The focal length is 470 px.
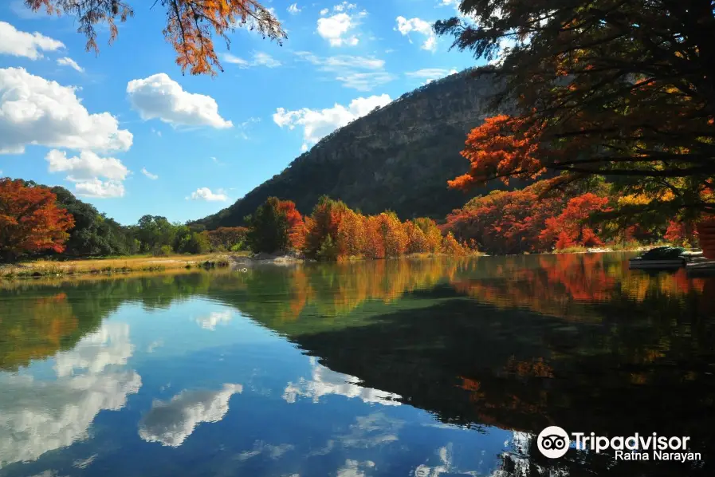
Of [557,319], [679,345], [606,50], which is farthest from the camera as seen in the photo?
[557,319]

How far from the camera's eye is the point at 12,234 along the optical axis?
137 ft

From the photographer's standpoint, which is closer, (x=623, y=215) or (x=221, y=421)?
(x=221, y=421)

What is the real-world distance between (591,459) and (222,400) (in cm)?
401

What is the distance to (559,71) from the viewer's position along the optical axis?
930 cm

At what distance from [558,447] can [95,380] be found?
6149mm

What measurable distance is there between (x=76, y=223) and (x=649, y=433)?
62559mm

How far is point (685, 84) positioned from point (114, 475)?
11.1m

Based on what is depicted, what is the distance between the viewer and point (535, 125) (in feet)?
33.8

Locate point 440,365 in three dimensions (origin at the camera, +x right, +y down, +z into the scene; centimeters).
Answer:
(119, 183, 677)

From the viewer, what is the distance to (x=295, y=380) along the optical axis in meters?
6.40

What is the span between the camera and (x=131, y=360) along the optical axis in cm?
805

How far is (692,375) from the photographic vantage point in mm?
5664

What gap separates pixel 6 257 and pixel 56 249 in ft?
14.0

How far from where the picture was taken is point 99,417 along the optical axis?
5.25 m

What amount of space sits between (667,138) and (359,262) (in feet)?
134

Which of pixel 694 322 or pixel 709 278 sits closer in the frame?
pixel 694 322

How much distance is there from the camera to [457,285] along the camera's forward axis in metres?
18.9

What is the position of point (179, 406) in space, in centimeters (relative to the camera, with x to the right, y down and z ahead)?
(-208, 196, 551)

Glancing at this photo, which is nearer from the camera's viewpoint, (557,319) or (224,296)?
(557,319)

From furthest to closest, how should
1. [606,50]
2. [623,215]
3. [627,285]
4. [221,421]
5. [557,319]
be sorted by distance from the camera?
[627,285] → [623,215] → [557,319] → [606,50] → [221,421]

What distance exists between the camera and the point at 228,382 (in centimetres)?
643

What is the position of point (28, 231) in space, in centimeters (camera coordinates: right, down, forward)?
(-2951, -60, 4228)
